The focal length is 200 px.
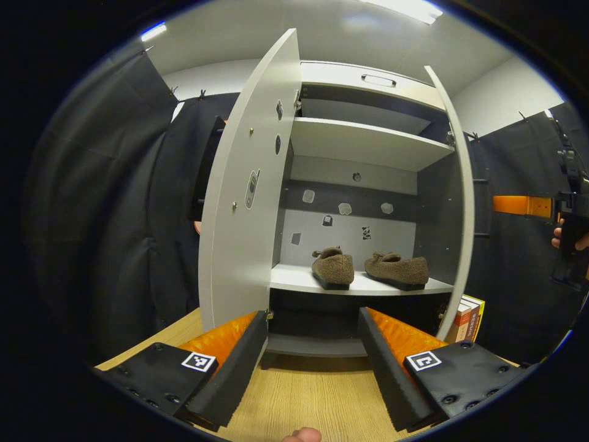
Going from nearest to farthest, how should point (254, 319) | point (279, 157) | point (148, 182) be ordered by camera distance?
point (254, 319) → point (279, 157) → point (148, 182)

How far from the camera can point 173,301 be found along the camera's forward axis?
2.902ft

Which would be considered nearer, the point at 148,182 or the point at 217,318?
the point at 217,318

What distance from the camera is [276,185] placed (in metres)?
0.359

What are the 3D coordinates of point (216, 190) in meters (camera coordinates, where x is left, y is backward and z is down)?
(0.068, -0.161, -0.030)

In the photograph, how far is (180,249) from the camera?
90.8 centimetres

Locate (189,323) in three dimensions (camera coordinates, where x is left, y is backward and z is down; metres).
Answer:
(0.517, -0.721, 0.544)

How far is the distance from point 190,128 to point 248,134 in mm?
1027

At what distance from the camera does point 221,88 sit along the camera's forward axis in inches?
38.74

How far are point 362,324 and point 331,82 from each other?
0.620 m

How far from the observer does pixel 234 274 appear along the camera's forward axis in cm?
20.8

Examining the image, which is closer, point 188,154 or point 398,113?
point 398,113

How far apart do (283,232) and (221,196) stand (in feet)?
1.660

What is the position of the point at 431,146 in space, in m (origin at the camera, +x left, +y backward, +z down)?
(-0.380, -0.420, -0.245)

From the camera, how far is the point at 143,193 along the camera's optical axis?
2.423 ft

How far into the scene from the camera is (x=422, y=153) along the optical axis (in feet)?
1.550

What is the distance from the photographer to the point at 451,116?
11.86 inches

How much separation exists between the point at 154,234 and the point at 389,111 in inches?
45.60

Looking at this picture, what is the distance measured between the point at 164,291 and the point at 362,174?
1.158 meters

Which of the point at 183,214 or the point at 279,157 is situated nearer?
the point at 279,157

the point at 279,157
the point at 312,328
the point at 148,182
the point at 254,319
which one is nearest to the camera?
the point at 254,319

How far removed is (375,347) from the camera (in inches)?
3.39

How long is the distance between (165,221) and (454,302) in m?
1.163
